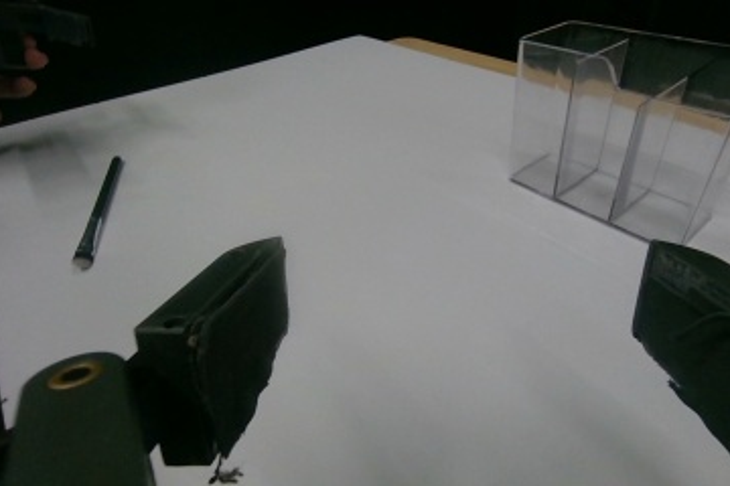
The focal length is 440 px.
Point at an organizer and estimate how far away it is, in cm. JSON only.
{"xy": [639, 102], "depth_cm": 23.7}
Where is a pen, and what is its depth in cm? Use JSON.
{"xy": [84, 254], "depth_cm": 28.0}
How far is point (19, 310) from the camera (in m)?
0.252
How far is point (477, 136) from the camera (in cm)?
39.5
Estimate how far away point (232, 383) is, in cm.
7.0
